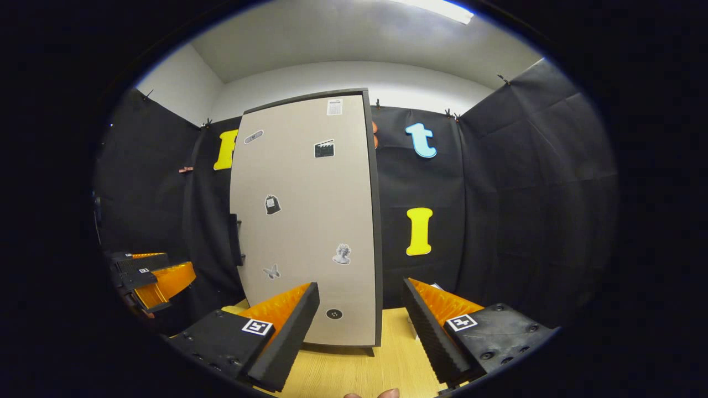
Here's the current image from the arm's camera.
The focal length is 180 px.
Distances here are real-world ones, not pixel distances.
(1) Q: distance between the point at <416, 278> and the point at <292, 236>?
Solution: 31.6 inches
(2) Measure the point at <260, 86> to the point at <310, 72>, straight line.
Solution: 18.1 inches
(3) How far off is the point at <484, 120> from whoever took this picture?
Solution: 26.4 inches
